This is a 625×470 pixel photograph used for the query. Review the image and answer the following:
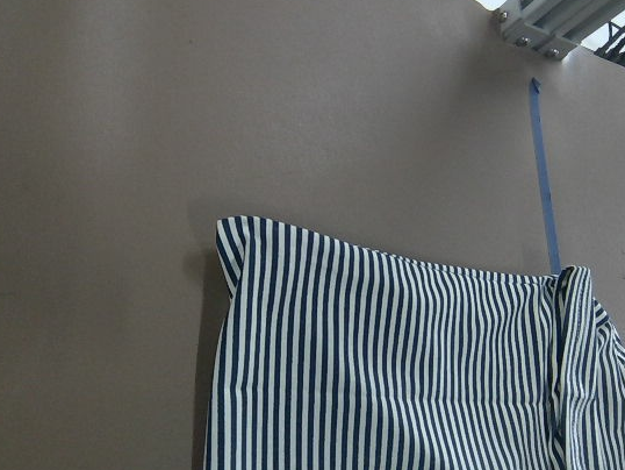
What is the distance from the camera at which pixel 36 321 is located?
0.246 m

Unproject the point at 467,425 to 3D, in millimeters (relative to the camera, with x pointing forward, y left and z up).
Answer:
(323, -92, -112)

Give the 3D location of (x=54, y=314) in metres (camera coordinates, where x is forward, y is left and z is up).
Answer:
(0.250, 0.120, -0.037)

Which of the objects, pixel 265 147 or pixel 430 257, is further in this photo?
pixel 430 257

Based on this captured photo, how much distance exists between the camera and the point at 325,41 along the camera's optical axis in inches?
14.59

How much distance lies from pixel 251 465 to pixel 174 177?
0.154 m

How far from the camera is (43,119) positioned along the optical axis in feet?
0.900

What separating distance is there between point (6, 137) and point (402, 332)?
23.8 centimetres

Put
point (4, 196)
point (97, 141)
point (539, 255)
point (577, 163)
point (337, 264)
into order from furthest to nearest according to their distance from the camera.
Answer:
point (577, 163)
point (539, 255)
point (337, 264)
point (97, 141)
point (4, 196)

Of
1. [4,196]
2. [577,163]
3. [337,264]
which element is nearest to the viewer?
[4,196]

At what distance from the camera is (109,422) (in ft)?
0.808

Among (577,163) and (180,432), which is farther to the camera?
(577,163)

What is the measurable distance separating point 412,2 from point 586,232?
0.731 feet

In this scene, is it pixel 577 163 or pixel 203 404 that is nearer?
pixel 203 404

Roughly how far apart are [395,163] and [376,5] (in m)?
0.129

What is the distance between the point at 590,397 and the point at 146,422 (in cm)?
29.0

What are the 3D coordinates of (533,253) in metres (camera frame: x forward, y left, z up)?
(0.394, -0.160, -0.013)

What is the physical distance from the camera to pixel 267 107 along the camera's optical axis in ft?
1.098

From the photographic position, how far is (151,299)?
0.889 ft

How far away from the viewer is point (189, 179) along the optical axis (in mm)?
299

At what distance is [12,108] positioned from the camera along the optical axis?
26.9 centimetres

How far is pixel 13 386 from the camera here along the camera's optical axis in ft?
0.769

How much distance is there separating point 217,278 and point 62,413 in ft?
0.317
